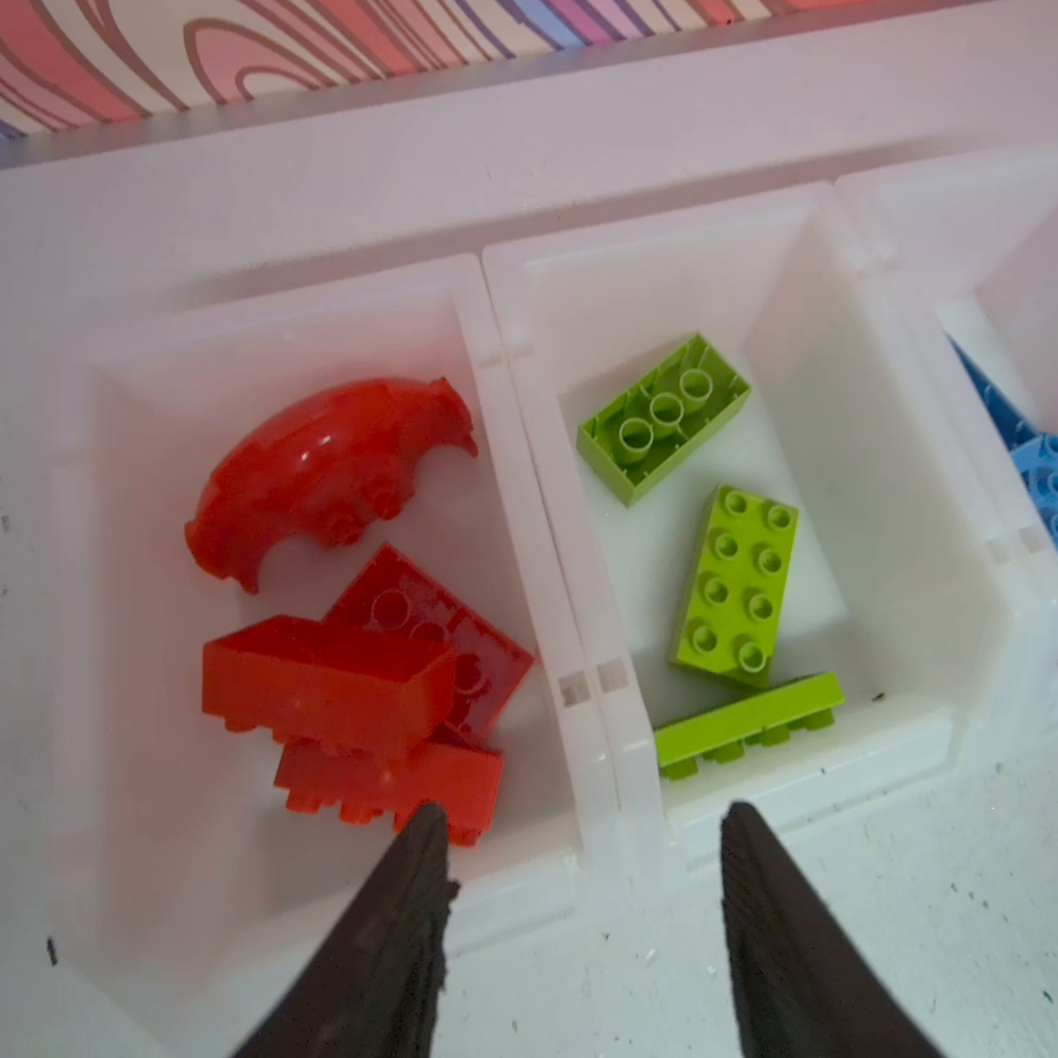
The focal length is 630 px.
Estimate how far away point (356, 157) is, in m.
0.303
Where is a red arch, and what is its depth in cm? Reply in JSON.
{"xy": [333, 462], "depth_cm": 19.3}
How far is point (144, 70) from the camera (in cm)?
30.7
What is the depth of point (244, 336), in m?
0.181
